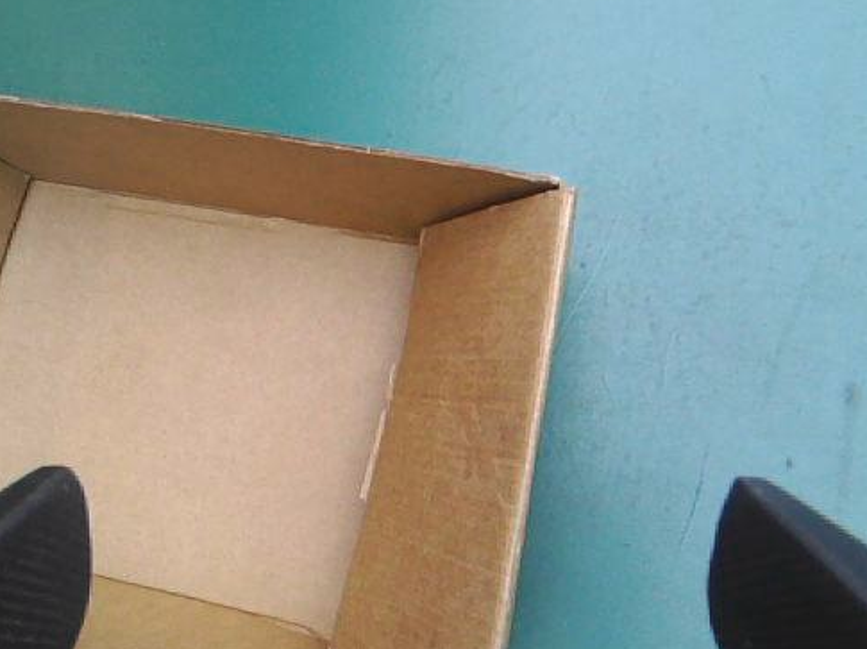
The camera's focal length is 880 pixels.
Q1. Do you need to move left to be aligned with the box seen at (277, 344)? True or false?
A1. true

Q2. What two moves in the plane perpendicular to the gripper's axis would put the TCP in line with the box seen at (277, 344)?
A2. left: 5.4 cm, down: 8.5 cm

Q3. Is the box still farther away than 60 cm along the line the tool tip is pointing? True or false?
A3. false

